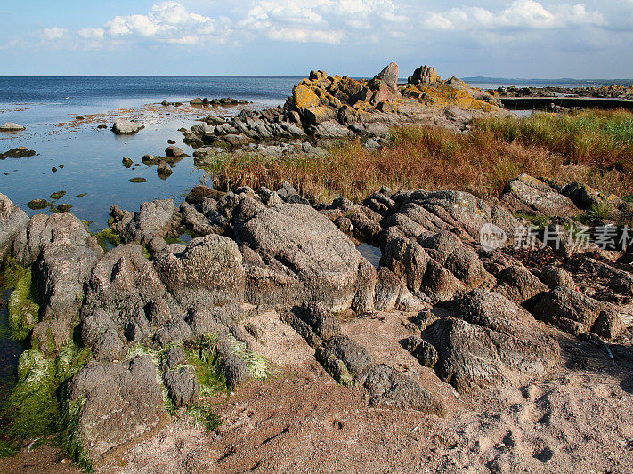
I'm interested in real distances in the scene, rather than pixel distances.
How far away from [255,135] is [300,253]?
1958cm

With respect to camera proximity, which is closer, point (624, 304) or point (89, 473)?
point (89, 473)

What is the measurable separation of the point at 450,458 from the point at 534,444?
26.6 inches

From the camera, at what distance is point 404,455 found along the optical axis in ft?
10.5

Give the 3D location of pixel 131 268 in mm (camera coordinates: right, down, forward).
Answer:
(-2244, 377, 5194)

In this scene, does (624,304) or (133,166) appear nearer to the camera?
(624,304)

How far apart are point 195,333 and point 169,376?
0.68 meters

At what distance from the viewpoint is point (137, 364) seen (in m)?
4.04

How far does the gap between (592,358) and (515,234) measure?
375 centimetres

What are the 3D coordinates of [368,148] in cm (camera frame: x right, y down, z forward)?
(204, -348, 1681)

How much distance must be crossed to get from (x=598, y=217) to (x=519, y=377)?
5.53 meters

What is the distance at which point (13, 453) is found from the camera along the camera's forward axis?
3.35 m

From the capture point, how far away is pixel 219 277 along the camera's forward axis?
5.08 m

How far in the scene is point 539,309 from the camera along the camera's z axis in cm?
515

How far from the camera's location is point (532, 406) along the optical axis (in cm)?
366

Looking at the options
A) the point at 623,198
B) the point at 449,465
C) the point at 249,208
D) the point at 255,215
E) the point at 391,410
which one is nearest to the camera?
the point at 449,465

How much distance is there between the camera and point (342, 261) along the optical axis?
5579 mm

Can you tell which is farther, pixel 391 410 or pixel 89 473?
pixel 391 410

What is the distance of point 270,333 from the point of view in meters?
4.77

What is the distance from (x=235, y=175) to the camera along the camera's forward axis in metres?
11.4

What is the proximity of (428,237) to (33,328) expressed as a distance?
5209 mm

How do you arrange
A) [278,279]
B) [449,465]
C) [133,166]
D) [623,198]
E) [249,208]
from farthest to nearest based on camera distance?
[133,166], [623,198], [249,208], [278,279], [449,465]

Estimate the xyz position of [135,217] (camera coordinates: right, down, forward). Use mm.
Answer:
(-3578, -389, 8487)
